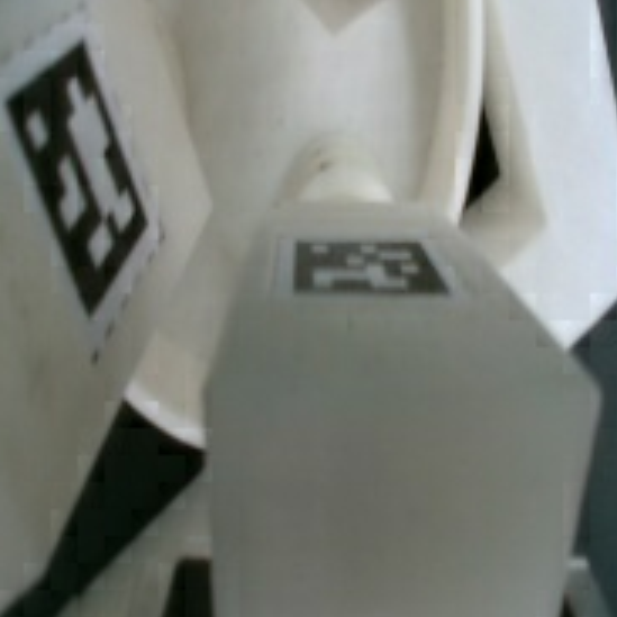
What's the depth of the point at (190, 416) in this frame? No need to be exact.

It's 134 millimetres away.

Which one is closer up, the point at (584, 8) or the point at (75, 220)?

the point at (75, 220)

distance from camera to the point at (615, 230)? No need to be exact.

Roughly 128 millimetres from the viewpoint.

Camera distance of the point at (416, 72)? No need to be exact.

Maybe 135 millimetres.

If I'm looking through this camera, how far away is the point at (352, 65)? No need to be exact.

It's 137 millimetres away.

